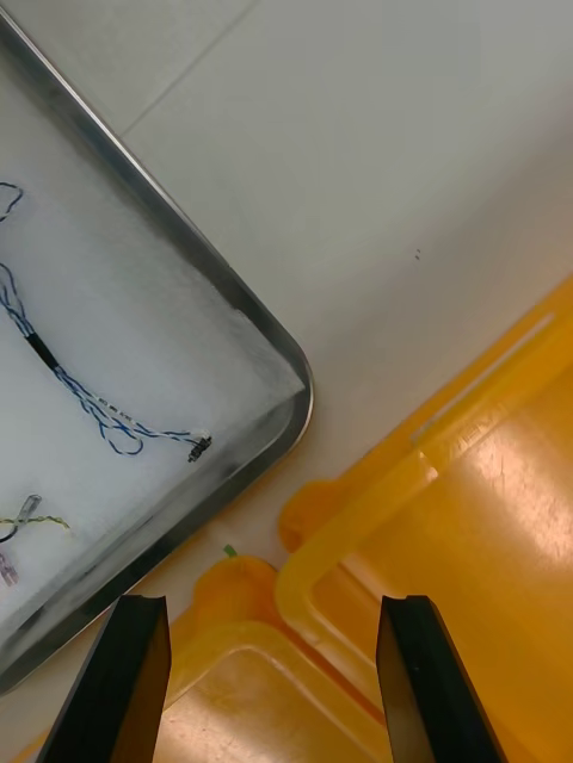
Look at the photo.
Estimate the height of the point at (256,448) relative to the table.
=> Its height is 25 millimeters.
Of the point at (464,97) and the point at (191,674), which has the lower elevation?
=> It's the point at (464,97).
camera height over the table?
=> The camera is at 241 millimeters.
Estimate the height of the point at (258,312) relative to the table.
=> Its height is 31 millimeters.
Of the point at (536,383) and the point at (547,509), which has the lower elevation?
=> The point at (547,509) is lower.
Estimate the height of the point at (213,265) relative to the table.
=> Its height is 29 millimeters.
